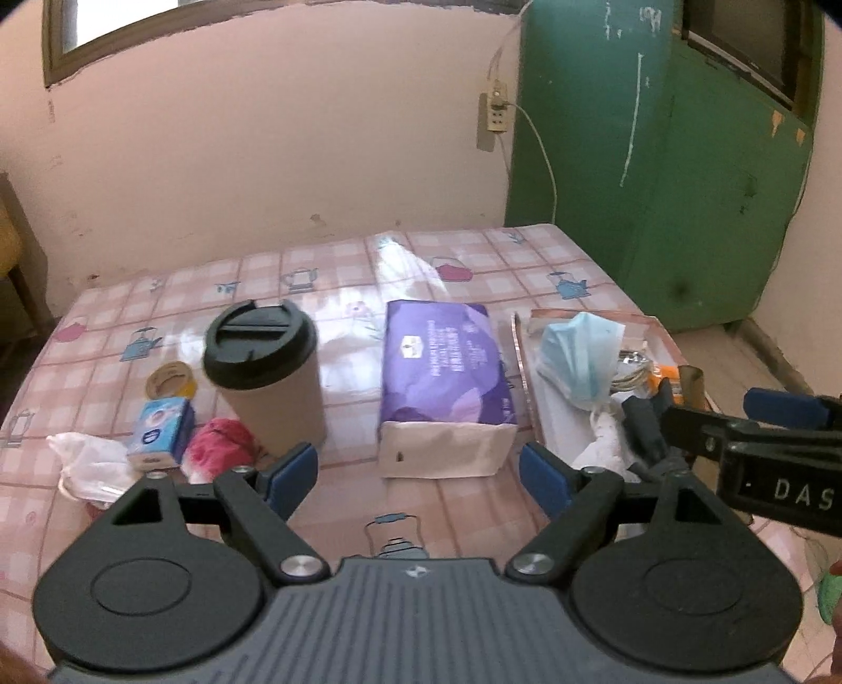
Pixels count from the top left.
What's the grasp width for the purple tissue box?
Roughly 9.5 cm.
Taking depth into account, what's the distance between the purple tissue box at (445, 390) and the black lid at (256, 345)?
Roughly 13.6 cm.
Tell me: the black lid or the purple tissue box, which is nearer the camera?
The black lid.
